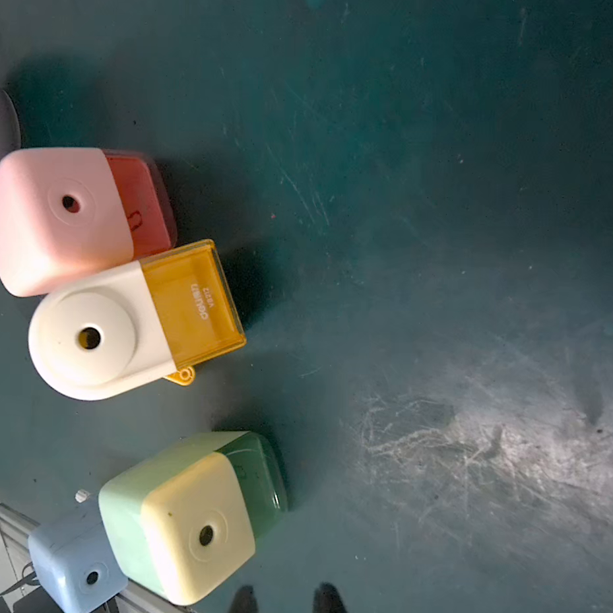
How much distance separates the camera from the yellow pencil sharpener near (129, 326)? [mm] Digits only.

182

